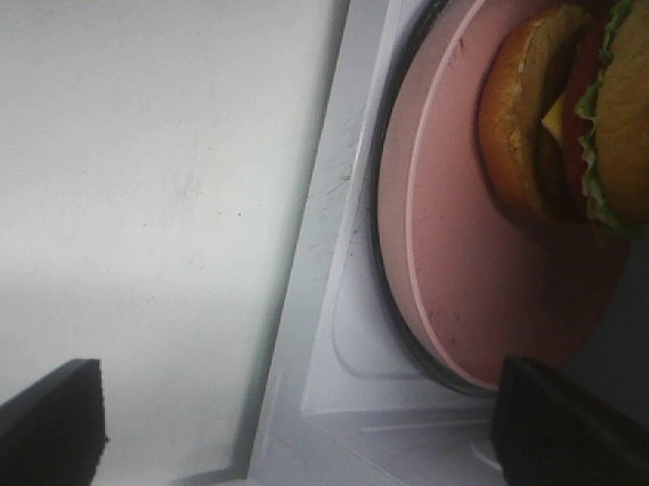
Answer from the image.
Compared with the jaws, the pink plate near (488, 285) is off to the right.
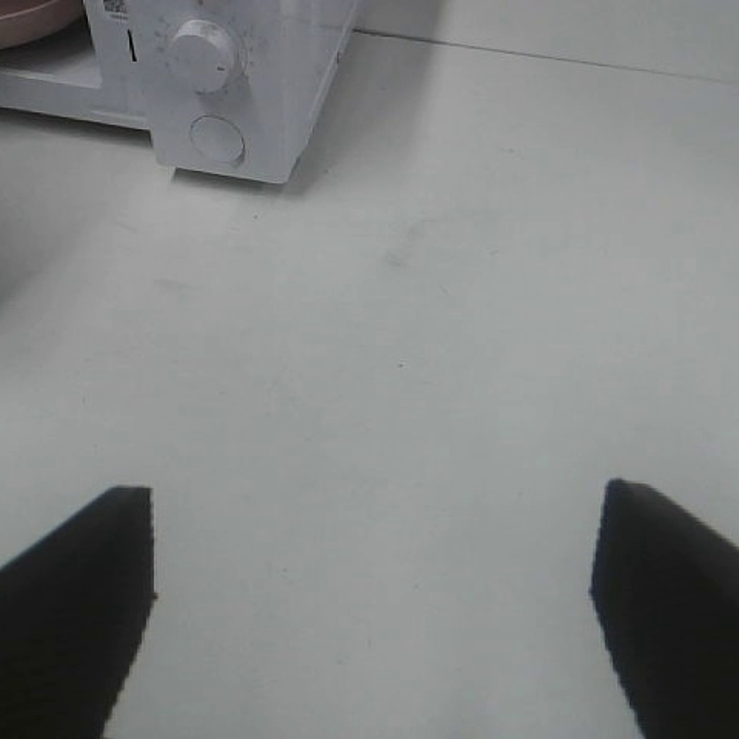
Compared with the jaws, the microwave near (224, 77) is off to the left.
